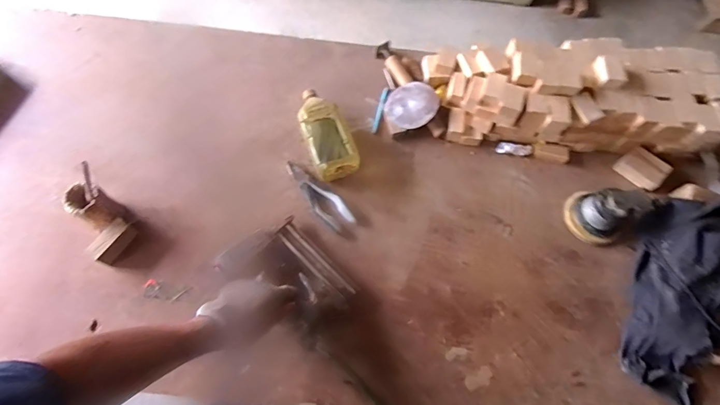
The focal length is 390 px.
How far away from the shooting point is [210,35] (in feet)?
3.184

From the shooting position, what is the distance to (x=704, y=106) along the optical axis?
779mm

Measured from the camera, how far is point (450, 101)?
850 millimetres

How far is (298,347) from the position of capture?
68.3 centimetres

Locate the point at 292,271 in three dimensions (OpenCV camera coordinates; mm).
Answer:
(-127, 129, 722)

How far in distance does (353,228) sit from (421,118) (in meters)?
0.284

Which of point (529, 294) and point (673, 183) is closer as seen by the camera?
point (529, 294)

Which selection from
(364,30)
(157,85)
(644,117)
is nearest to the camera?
(644,117)

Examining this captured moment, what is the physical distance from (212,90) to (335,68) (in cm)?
29.7

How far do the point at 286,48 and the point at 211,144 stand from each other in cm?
30.5

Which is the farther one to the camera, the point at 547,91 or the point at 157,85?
the point at 157,85

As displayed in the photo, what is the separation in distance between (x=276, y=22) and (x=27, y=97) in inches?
54.78

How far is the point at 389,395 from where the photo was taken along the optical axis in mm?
648

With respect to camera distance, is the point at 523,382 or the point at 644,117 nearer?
the point at 523,382

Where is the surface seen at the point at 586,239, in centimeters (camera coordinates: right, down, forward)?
(45.9, 7.5, 78.0)

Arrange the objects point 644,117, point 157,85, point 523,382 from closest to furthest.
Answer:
point 523,382, point 644,117, point 157,85

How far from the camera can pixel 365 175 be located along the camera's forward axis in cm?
83.1

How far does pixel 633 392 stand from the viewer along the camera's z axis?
0.668m

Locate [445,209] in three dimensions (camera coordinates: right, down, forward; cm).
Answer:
(17.9, 1.5, 81.0)

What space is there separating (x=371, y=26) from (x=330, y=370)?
5.767ft

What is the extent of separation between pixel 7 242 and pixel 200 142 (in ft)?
1.332

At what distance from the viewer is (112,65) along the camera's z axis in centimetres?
92.1

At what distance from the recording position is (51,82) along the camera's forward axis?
2.915 feet
